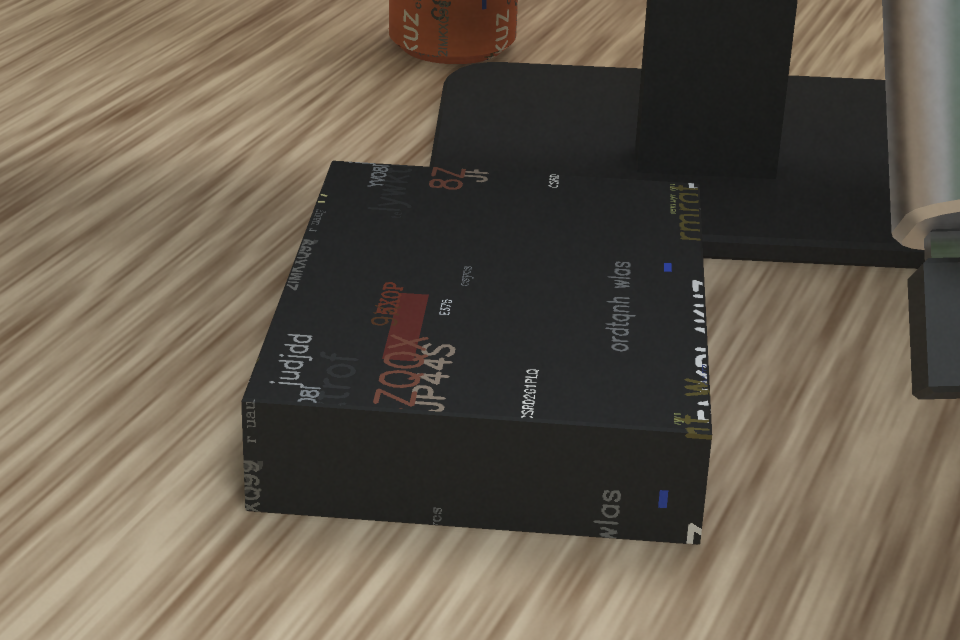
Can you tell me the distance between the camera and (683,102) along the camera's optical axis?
711mm

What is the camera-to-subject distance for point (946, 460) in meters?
0.569

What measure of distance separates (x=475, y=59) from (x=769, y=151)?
182mm

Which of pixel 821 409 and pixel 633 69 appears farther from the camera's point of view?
pixel 633 69

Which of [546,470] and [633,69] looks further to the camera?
[633,69]

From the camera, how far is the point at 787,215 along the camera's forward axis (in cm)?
69.6

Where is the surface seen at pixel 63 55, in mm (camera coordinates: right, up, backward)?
(-192, 122, -844)

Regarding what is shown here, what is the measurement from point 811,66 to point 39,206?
0.369 metres

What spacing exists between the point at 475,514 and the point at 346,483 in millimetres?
38

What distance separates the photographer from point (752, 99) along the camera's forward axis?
0.709 m

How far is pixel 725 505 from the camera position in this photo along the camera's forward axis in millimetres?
544

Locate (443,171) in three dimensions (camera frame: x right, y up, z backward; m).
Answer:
(-0.013, 0.053, -0.652)

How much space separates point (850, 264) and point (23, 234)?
309 mm

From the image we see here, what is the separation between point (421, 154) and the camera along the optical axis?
0.759 metres

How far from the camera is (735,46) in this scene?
2.293 feet

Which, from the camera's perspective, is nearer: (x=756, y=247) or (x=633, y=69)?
(x=756, y=247)

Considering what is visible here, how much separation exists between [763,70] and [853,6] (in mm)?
257

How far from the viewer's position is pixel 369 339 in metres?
0.546

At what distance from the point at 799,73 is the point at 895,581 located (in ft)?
1.277

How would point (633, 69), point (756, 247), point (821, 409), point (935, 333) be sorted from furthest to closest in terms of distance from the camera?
point (633, 69)
point (756, 247)
point (821, 409)
point (935, 333)

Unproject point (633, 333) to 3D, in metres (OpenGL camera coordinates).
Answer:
(0.046, -0.004, -0.554)

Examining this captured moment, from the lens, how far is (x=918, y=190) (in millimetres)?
313

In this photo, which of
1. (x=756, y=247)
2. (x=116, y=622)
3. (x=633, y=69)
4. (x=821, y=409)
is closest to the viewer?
(x=116, y=622)
